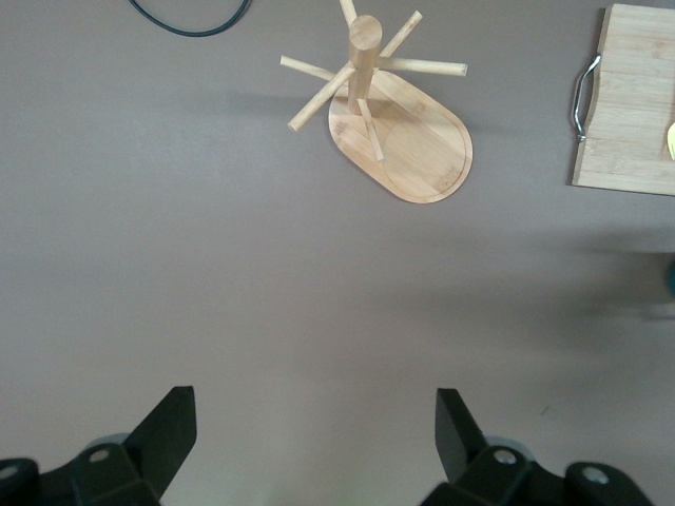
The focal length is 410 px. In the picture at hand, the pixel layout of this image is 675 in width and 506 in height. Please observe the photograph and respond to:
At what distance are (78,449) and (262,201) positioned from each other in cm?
51.6

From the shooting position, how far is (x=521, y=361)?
640mm

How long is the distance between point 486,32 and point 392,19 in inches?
5.16

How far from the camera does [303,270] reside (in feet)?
2.03

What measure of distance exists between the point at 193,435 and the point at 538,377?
24.74 inches

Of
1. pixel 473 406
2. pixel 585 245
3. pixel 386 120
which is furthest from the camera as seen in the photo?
pixel 473 406

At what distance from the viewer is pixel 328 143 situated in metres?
0.59

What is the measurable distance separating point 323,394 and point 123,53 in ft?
1.91

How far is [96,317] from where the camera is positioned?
63.2 centimetres

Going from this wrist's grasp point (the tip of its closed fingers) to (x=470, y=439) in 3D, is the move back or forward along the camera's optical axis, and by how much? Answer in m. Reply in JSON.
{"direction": "back", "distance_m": 0.050}

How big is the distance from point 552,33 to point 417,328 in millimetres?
460

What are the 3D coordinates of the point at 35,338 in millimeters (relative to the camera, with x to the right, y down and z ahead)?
(-481, 128, 638)

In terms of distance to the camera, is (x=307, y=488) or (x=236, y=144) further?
(x=307, y=488)

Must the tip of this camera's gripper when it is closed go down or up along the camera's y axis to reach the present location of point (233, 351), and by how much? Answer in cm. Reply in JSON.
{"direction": "down", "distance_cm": 8.5}

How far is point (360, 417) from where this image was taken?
2.160 ft

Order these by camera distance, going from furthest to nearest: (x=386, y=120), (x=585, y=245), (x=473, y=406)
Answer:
(x=473, y=406) → (x=585, y=245) → (x=386, y=120)

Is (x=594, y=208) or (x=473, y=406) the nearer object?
(x=594, y=208)

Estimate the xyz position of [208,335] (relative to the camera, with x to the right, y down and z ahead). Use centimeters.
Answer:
(-20.7, 12.2, 63.6)

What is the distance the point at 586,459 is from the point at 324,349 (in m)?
0.47

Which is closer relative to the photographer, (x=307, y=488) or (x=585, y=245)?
(x=585, y=245)

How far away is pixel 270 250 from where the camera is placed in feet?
2.01

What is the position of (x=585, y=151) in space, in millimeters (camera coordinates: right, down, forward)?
(345, -150, 571)

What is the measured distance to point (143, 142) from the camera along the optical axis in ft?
1.93

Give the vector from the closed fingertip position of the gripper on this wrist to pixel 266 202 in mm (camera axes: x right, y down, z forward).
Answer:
(-99, -143, 438)

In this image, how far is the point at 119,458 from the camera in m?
0.11

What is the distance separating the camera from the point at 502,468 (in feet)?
0.33

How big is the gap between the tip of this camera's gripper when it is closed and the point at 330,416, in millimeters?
531
